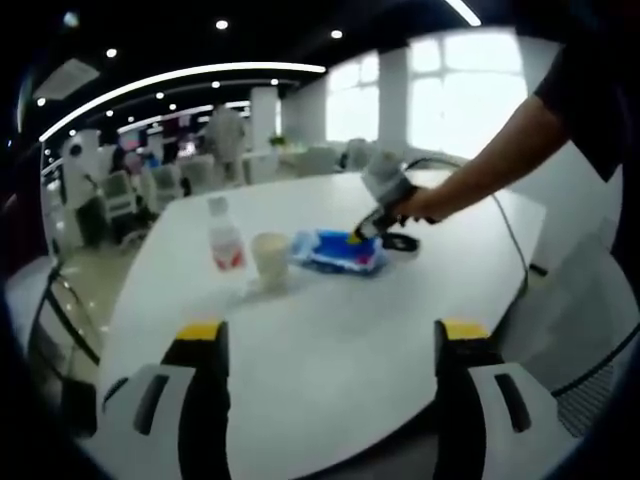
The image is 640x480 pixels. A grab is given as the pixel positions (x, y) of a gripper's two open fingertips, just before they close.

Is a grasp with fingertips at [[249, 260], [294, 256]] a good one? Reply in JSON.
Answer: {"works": true}

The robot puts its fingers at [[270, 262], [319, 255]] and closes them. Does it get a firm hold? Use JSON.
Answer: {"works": false, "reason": "finger_hits_object"}

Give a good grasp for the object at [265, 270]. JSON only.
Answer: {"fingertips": [[247, 259], [295, 252]]}

